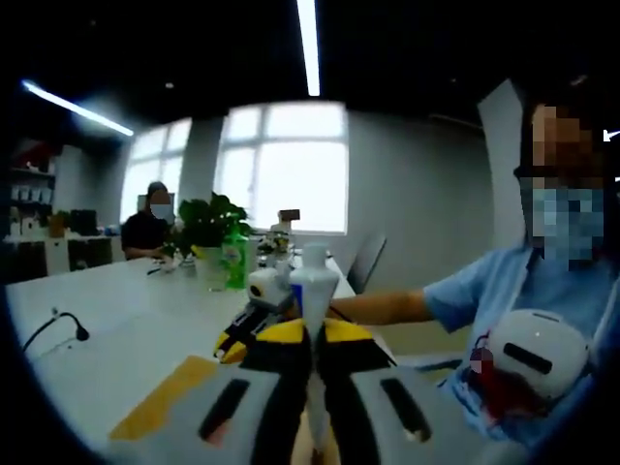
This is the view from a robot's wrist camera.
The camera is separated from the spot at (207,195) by 8.1 feet.
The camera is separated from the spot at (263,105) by 8.1 feet.
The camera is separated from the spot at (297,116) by 8.0 feet.
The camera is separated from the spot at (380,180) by 7.8 feet.
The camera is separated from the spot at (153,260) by 2.9 feet.
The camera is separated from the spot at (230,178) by 8.2 feet.
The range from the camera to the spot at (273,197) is 8.1 feet.
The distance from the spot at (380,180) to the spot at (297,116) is 4.6 feet.
